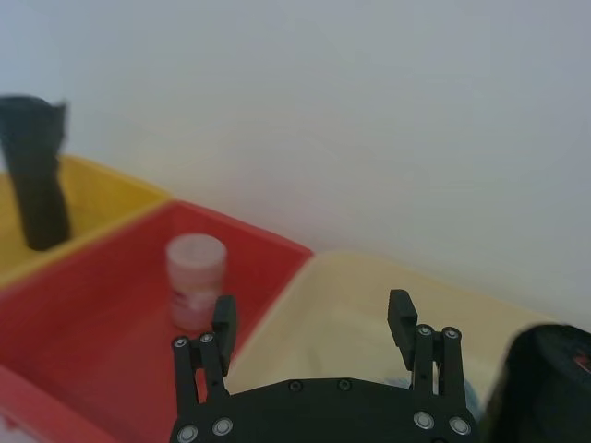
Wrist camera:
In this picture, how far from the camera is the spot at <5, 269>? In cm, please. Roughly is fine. 37
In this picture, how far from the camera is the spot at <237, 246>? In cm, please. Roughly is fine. 40
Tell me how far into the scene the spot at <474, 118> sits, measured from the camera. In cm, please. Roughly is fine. 34
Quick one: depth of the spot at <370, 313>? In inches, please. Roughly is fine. 15
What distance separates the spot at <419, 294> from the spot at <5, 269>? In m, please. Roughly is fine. 0.42
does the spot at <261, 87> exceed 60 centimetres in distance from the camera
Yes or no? No
